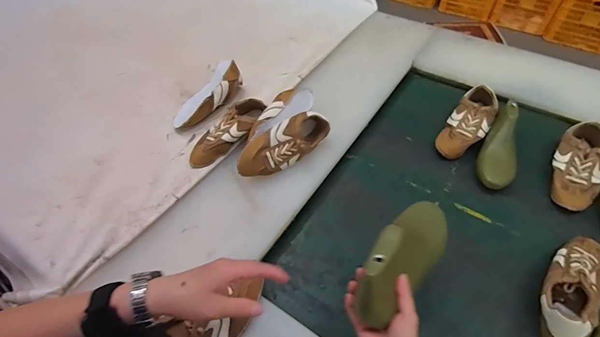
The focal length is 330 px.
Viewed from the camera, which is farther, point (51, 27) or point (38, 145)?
point (51, 27)

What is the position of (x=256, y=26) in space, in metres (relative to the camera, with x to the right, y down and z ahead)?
(-0.154, -0.504, 1.188)

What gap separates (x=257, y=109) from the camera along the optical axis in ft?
2.935

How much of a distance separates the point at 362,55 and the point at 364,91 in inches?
7.41

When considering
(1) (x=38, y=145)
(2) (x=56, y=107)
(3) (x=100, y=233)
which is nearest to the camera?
(3) (x=100, y=233)

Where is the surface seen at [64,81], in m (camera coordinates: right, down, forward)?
(-0.746, -0.275, 1.062)

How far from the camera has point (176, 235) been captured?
0.678m

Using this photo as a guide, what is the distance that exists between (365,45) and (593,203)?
77.0 cm

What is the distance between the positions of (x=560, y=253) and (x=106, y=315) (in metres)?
0.750

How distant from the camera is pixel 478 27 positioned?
1543mm

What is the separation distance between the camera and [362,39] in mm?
1160

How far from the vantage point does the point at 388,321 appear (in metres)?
0.421

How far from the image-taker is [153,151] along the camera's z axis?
0.827 meters

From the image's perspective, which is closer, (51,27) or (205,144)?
(205,144)

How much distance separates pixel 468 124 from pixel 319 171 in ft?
1.384

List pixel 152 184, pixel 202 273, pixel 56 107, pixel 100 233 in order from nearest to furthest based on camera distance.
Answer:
pixel 202 273
pixel 100 233
pixel 152 184
pixel 56 107

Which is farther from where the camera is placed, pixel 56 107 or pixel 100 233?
pixel 56 107

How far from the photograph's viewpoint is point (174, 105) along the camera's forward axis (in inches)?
36.64

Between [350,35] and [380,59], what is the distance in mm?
158

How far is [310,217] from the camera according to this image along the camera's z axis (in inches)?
29.62

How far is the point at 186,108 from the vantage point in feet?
2.863

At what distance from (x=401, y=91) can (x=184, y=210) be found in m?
0.709

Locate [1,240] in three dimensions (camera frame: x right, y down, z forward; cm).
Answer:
(-61.4, 14.7, 68.7)
